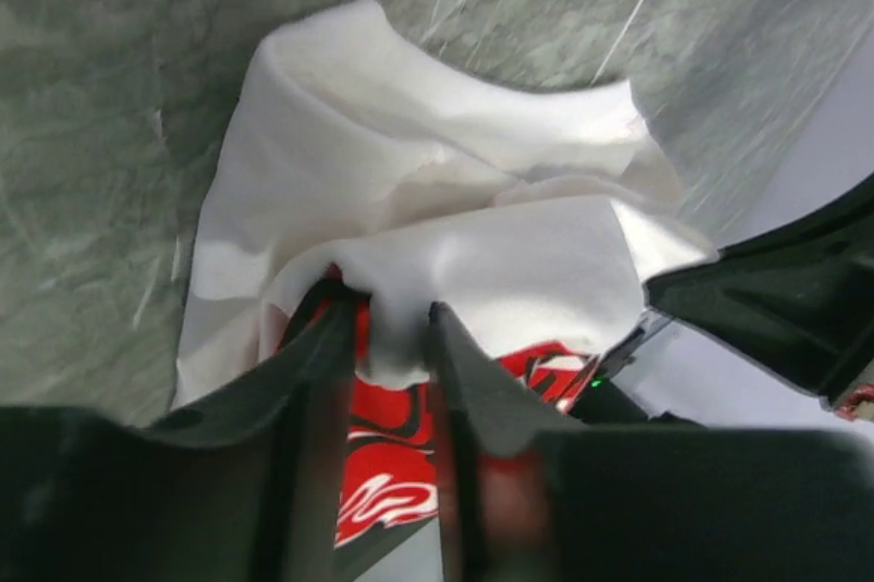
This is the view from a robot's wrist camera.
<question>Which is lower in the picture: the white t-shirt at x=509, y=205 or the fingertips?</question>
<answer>The fingertips.</answer>
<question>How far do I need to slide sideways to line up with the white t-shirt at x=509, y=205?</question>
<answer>Right by 3.5 centimeters.</answer>
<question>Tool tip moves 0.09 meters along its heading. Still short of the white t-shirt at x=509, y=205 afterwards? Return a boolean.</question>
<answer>False</answer>
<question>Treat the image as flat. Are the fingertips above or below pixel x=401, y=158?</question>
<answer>Below.</answer>
